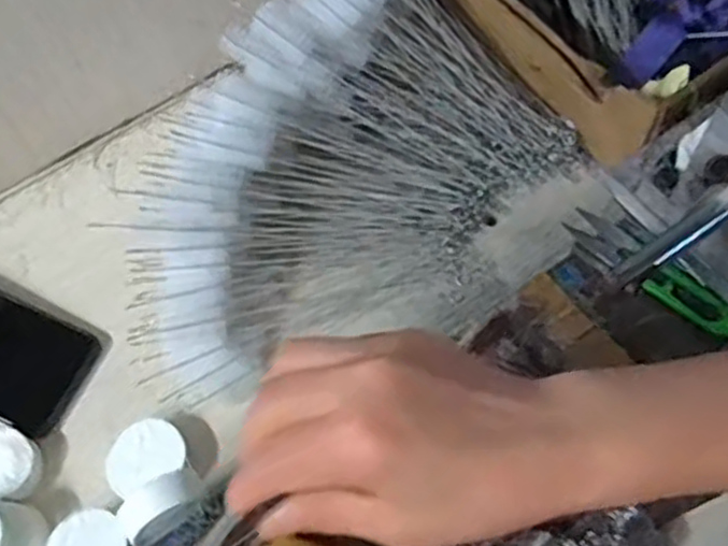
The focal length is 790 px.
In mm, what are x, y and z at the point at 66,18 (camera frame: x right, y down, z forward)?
(-205, -175, 537)

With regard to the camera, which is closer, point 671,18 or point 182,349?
point 182,349

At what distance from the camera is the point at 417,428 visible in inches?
10.37

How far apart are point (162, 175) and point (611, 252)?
0.294 meters

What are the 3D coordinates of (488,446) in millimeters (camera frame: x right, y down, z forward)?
(42, 59, 267)

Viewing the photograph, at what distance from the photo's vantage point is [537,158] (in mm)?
576

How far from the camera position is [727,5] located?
1.884 feet

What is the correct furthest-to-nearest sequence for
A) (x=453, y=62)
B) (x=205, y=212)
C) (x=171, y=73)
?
(x=171, y=73)
(x=453, y=62)
(x=205, y=212)

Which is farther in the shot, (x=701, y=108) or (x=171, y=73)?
(x=171, y=73)

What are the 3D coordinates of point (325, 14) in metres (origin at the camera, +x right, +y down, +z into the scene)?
(-0.027, -0.177, 0.539)

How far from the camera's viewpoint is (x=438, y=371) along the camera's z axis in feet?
0.926

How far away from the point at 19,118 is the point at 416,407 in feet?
1.431

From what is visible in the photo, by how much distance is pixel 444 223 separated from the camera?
1.840 feet

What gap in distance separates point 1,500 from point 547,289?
0.360 m

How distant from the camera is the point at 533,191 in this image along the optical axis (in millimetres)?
583

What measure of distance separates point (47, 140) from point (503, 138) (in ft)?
1.131

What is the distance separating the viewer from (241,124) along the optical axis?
0.520 metres

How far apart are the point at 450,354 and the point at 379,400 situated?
1.60 inches

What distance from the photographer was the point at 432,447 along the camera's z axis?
263 mm

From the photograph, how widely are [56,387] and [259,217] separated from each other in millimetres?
201

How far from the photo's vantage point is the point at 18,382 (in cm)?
56.7

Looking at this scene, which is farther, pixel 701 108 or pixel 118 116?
pixel 118 116

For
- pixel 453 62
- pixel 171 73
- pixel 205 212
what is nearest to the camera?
pixel 205 212
